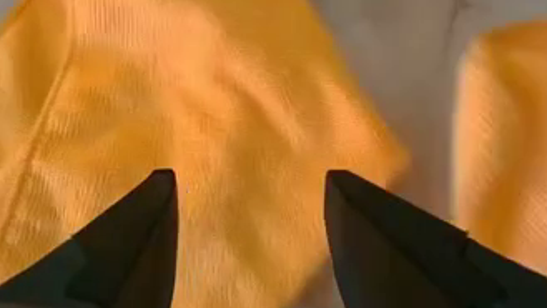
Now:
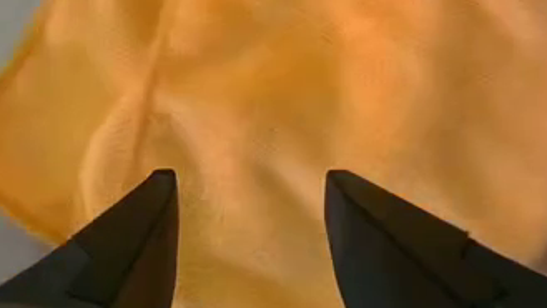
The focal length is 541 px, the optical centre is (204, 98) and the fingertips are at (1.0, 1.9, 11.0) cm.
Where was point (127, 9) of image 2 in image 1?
[21, 91]
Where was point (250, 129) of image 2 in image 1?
[100, 193]
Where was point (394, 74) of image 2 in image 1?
[205, 160]
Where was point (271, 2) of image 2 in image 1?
[124, 100]
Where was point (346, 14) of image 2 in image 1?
[176, 114]
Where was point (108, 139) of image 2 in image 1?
out of view
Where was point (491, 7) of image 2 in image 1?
[275, 117]
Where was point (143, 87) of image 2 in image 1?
[25, 153]
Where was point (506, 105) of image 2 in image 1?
[279, 187]
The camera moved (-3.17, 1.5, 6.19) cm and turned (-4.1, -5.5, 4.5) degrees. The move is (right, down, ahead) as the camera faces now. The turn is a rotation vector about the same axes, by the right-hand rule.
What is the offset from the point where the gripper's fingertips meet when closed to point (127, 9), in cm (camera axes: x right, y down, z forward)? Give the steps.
Same point in image 1: (21, 91)
Lens distortion: small
Corrected for the turn = (21, 91) rotated by (4.1, 5.5, -4.5) degrees = (75, 65)
Disparity in y = 65 - 9 = 56 px
Pixels from centre = 65 - 98 = -33 px
Depth = (focal length * move down - pixels from centre * move ahead) / disparity = (541 * 1.5 - (-33) * 6.19) / 56 = (811.5 - (-204.27)) / 56 = 1015.77 / 56 = 18.1 cm
Right of the camera = (x - centre x) * depth / focal length = (127 - 204) * 18.1 / 541 = -2.6 cm
Down from the camera = (y - centre y) * depth / focal length = (9 - 98) * 18.1 / 541 = -3.0 cm
From the fingertips = (right, down, depth) - fingertips = (-2.6, -3.0, 18.1) - (1.0, 1.9, 11.0) = (-3.6, -4.9, 7.1) cm
Between the fingers? no
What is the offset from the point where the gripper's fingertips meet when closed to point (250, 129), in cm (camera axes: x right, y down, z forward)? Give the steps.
Same point in image 1: (100, 193)
Lens distortion: small
Corrected for the turn = (100, 193) rotated by (4.1, 5.5, -4.5) degrees = (160, 158)
Disparity in x = 160 - 250 = -90 px
Pixels from centre = 160 - 204 = -44 px
Depth = (focal length * move right - pixels from centre * move ahead) / disparity = (541 * (-3.17) - (-44) * 6.19) / (-90) = (-1714.97 - (-272.36)) / (-90) = -1442.61 / (-90) = 16.0 cm
Right of the camera = (x - centre x) * depth / focal length = (250 - 204) * 16.0 / 541 = 1.4 cm
Down from the camera = (y - centre y) * depth / focal length = (129 - 98) * 16.0 / 541 = 0.9 cm
From the fingertips = (right, down, depth) - fingertips = (1.4, 0.9, 16.0) - (1.0, 1.9, 11.0) = (0.4, -1.0, 5.0) cm
Between the fingers? no
